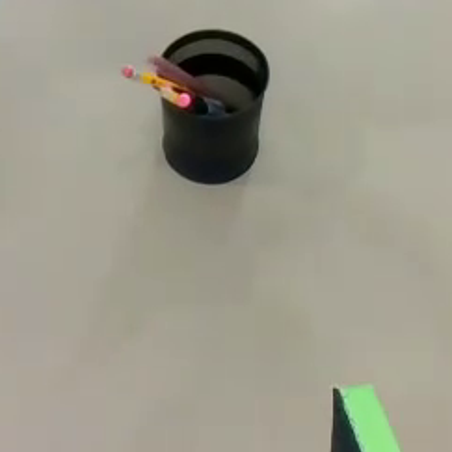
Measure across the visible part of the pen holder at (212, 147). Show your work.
Physical size ≈ 12.4 cm
Opposite edges: (212, 183), (218, 31)
Size in the image = √((218 − 212)² + (183 − 31)²) = 152 px
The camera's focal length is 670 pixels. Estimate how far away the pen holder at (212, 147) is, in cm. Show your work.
Depth = focal length × physical size ÷ size in the image = 670 × 12.4 ÷ 152 = 54.7 cm
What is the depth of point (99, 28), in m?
0.635
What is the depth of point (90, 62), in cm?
61.8
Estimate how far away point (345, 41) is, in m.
0.608
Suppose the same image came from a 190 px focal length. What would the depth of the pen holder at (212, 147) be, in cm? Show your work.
Depth = focal length × physical size ÷ size in the image = 190 × 12.4 ÷ 152 = 15.5 cm
